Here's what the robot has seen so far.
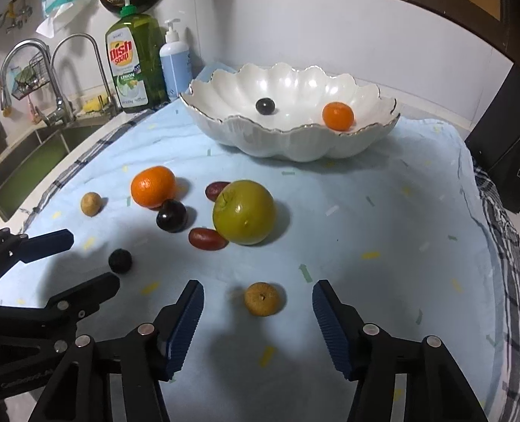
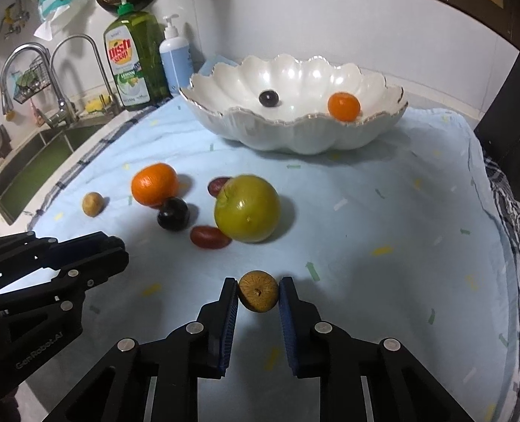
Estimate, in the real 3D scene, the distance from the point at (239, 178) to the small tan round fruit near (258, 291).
Somewhere around 8.0 centimeters.
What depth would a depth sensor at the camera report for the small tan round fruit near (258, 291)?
Maybe 10.9 centimeters.
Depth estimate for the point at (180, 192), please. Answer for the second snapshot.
I'd estimate 21.4 centimeters.
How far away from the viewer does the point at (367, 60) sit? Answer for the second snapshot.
I'd say 31.4 centimeters.
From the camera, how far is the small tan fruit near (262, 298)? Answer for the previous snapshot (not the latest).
13.4 centimeters, roughly.
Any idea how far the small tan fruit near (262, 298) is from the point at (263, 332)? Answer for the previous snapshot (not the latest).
Straight line: 2.3 centimeters.
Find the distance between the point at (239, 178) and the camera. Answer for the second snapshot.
Looks like 15.7 centimeters.
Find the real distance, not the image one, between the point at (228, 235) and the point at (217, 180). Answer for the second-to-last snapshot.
Somewhere around 8.9 centimeters.
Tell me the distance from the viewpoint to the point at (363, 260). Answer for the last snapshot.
About 15.2 centimeters from the camera.
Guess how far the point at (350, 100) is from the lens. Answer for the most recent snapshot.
Maybe 26.0 centimeters.
